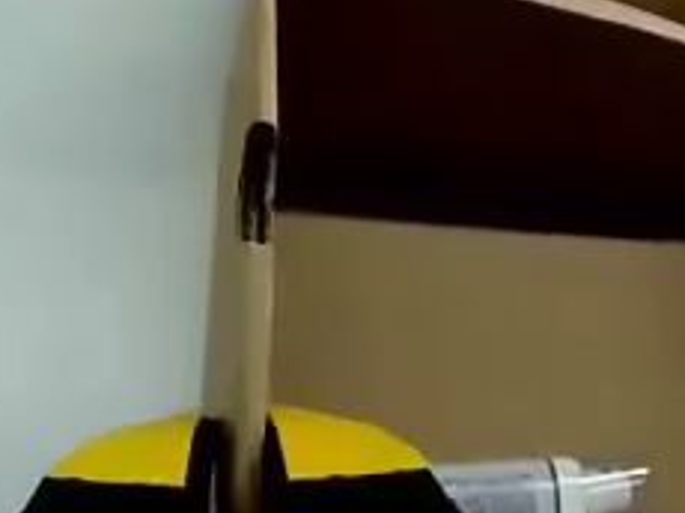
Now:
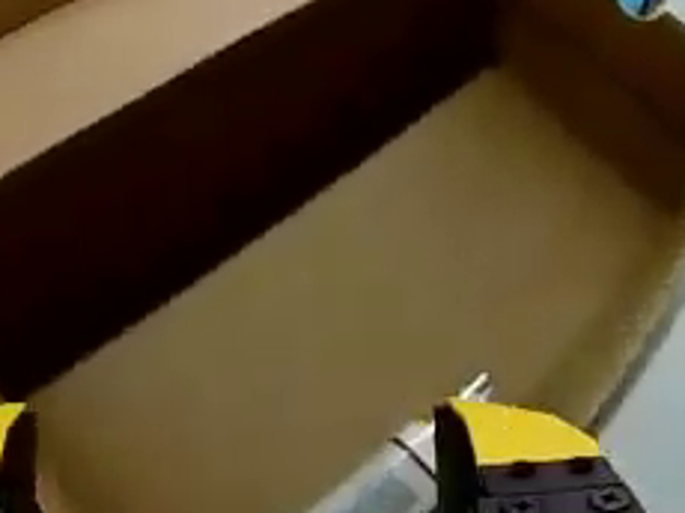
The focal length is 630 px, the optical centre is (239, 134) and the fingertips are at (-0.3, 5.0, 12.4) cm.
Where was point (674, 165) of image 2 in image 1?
out of view
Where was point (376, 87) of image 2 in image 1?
[674, 182]
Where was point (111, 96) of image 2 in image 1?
out of view
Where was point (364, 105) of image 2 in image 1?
[652, 190]
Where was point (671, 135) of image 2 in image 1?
out of view
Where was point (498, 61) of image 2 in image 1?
out of view
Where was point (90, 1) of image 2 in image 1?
out of view
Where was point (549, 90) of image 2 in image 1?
out of view
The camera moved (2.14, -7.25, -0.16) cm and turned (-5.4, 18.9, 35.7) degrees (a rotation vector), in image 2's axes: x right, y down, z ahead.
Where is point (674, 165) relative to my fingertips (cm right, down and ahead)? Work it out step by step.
Match in image 1: out of view, so can't triangulate
Estimated depth ~ 24.7 cm
Right of the camera ~ 20.6 cm
Down from the camera ~ 1.5 cm
From the fingertips = (right, down, depth) - fingertips = (20.6, 1.5, 24.7) - (-0.3, 5.0, 12.4) = (20.9, -3.5, 12.3) cm
Between the fingers? no
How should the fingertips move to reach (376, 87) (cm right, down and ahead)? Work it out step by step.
Match in image 1: (674, 182)
Lens distortion: too large to triangulate
Estimated depth ~ 27.4 cm
Right of the camera = (x - centre x) * depth / focal length = (376 - 239) * 27.4 / 630 = 6.0 cm
Down from the camera = (y - centre y) * depth / focal length = (87 - 134) * 27.4 / 630 = -2.0 cm
From the fingertips = (right, down, depth) - fingertips = (6.0, -2.0, 27.4) - (-0.3, 5.0, 12.4) = (6.3, -7.0, 15.0) cm
Between the fingers? no
